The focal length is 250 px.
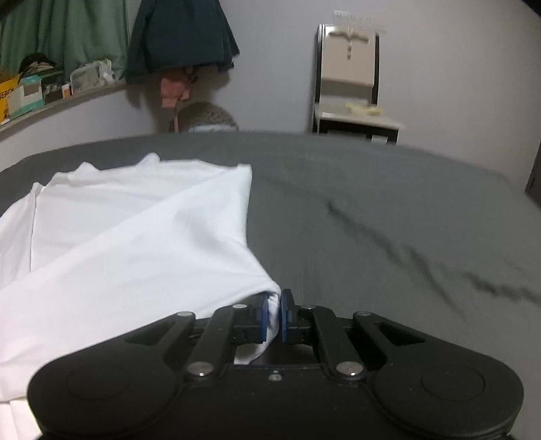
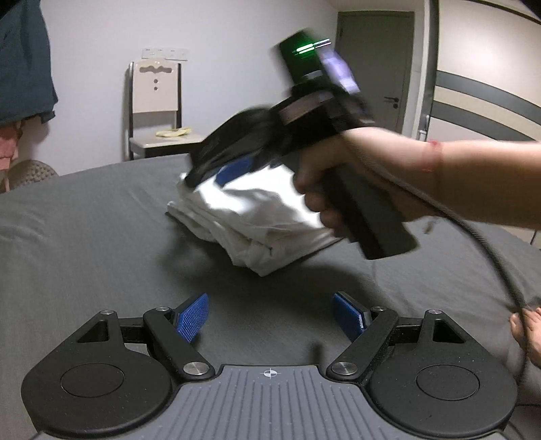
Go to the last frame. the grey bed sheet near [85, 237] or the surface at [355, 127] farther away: grey bed sheet near [85, 237]
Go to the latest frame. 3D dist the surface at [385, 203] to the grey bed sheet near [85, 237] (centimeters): 30.1
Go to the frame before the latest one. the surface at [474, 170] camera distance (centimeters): 35.9
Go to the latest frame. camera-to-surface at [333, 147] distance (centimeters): 16.7
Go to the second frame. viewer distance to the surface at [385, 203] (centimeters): 16.4
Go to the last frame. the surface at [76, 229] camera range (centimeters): 24.8
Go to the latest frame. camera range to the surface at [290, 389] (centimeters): 5.6
